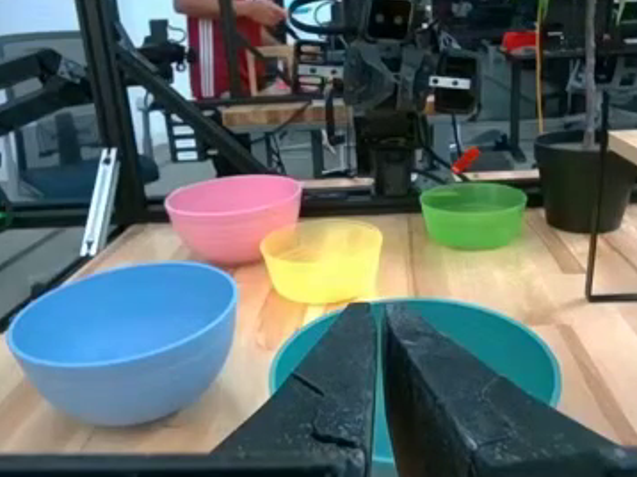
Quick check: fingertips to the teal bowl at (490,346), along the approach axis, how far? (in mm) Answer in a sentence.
Only counting the approach direction, the teal bowl at (490,346) is forward of the fingertip plane by 205 millimetres.
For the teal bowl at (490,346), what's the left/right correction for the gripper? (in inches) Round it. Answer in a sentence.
With respect to the gripper tips, the lateral displacement of the teal bowl at (490,346) is 3 inches right.
